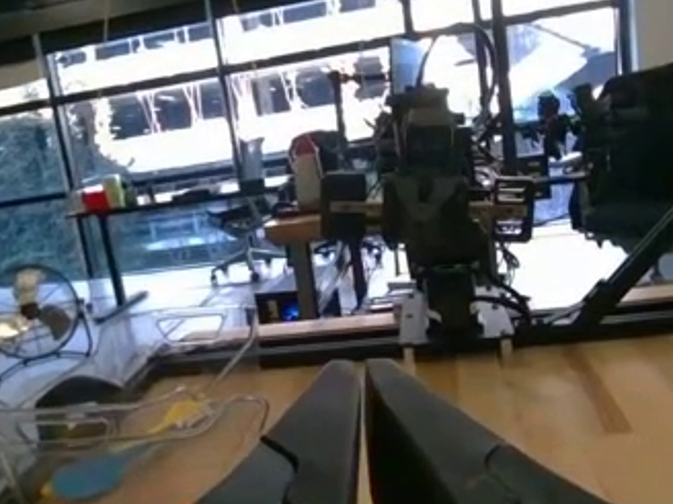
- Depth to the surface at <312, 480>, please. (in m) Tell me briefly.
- 0.06 meters or so.
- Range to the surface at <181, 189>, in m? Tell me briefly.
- 4.41 meters or so.
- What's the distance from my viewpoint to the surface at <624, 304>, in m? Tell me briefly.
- About 0.77 meters from the camera.
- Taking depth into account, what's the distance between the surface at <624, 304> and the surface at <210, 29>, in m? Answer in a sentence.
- That's roughly 4.10 meters.
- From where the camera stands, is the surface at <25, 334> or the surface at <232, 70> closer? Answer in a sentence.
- Pretty sure it's the surface at <25, 334>.
